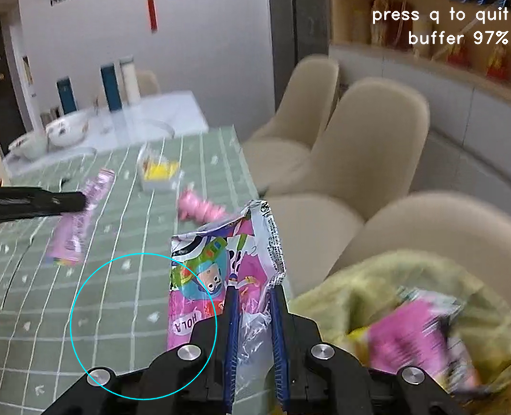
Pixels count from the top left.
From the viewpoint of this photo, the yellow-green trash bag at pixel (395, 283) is 0.28 meters away.
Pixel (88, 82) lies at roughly 1.75 meters from the camera.
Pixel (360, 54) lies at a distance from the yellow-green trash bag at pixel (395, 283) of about 1.07 meters.
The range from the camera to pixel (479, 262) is 0.26 meters.
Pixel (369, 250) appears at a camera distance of 0.34 meters.
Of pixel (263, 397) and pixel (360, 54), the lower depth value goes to pixel (263, 397).
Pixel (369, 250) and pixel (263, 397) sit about 0.21 meters from each other.
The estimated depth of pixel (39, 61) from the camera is 1.52 meters.
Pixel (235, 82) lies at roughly 2.08 meters from the camera.
